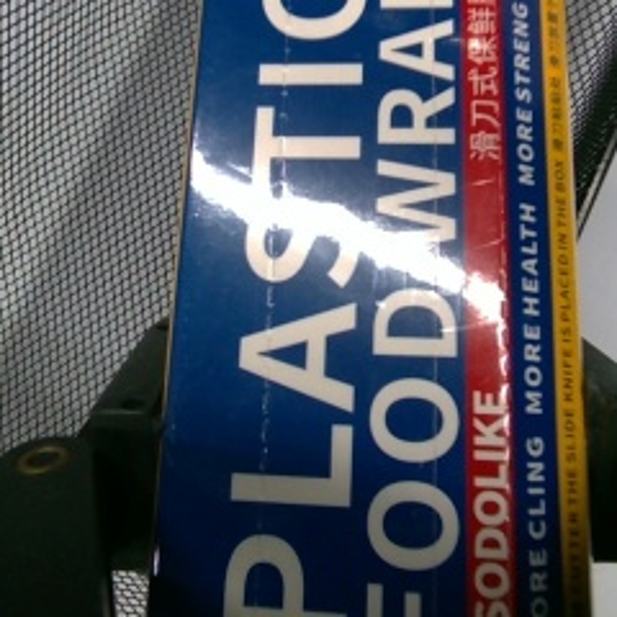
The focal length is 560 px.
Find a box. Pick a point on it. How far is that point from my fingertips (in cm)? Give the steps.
Where the fingertips would meet: pixel (349, 340), depth ≈ 11.2 cm
Box: pixel (371, 482), depth ≈ 6.6 cm
Forward = object depth - fingertip depth = 6.6 - 11.2 = -4.6 cm
Right of the fingertips ≈ -0.1 cm
Down from the fingertips ≈ 1.4 cm
Distance = √(forward² + right² + down²) = √((-4.6)² + (-0.1)² + 1.4²) = 4.8 cm
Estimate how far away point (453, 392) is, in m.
0.067
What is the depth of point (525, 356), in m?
0.067
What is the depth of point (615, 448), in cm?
7.2
